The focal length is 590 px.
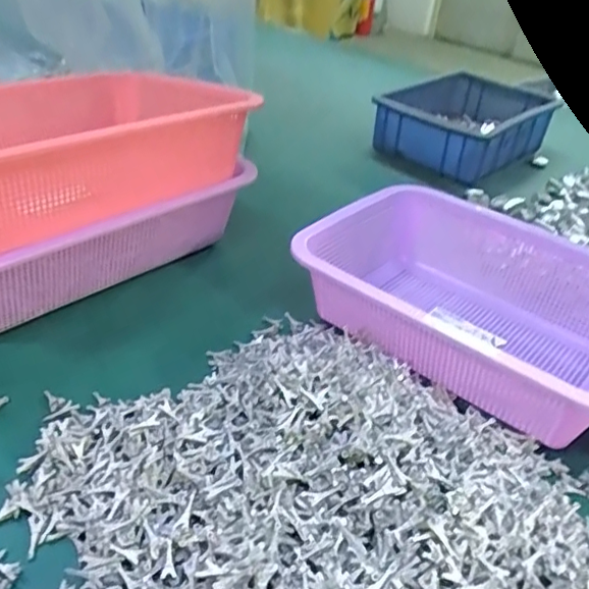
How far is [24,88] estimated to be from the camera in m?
0.506

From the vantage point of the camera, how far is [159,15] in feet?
2.444

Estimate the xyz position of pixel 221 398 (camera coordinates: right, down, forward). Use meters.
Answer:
(-0.047, 0.068, 0.381)

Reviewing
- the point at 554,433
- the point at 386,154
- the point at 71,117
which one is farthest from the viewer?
the point at 386,154

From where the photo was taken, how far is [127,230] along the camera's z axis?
0.457 meters

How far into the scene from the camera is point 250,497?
0.318 m

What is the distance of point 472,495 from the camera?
0.293 metres

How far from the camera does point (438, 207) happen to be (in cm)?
57.2

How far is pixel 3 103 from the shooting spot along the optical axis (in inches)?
20.90

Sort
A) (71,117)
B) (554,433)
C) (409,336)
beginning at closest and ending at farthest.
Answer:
1. (554,433)
2. (409,336)
3. (71,117)

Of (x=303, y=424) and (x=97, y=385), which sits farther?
(x=97, y=385)

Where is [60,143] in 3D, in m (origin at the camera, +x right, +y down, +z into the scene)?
(-0.150, -0.097, 0.377)

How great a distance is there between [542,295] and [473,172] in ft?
0.850

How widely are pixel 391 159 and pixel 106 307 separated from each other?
481mm

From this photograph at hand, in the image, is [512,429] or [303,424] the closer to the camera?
[303,424]

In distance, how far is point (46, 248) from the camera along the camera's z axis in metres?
0.407

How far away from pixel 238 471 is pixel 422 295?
0.279m

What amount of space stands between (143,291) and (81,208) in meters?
0.086

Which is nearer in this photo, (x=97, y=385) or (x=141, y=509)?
(x=141, y=509)

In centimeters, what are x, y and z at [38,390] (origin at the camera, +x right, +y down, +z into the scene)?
(-17.7, 6.7, 40.6)

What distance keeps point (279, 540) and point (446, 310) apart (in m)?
0.292

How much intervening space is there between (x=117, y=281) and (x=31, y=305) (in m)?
0.080

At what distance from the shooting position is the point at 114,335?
0.455 m
